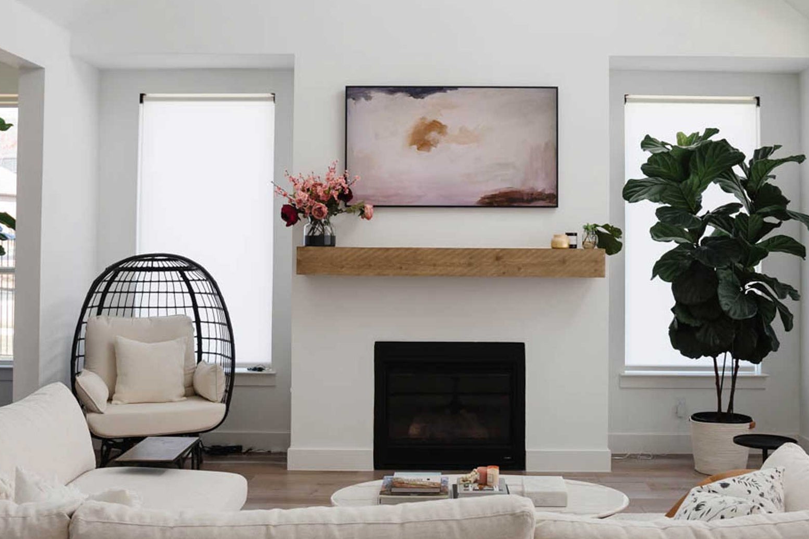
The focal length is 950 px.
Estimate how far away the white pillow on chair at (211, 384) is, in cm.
542.2
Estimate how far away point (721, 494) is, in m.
2.416
